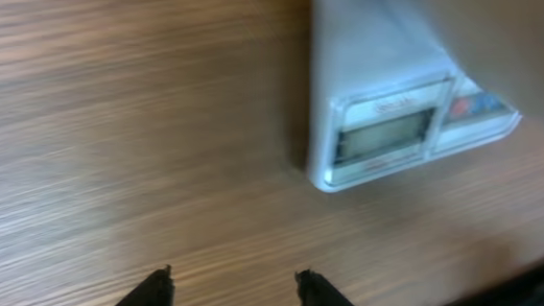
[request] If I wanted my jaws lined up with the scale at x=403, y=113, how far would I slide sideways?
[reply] 8.5 centimeters right, roughly.
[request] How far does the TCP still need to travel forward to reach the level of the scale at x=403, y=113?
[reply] Still 10.2 centimeters.
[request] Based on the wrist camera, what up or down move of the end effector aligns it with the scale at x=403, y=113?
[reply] Shift 2.0 centimeters up to line up.
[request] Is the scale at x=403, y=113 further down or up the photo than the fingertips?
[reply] The scale at x=403, y=113 is further up in the photo.
